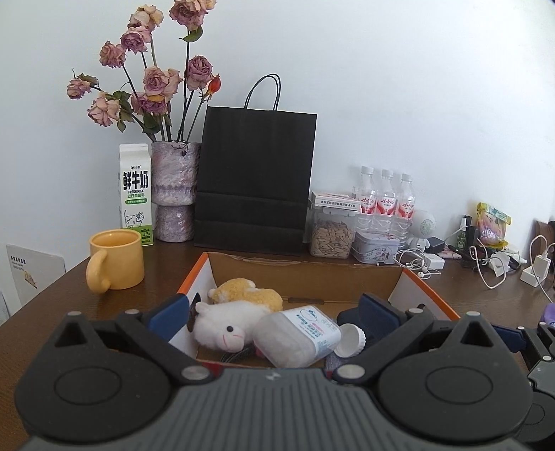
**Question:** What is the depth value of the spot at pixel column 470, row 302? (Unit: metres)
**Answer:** 0.429m

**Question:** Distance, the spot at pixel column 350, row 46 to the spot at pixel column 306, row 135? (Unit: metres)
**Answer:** 0.339m

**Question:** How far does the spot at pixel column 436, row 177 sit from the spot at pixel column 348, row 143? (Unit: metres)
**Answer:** 0.304m

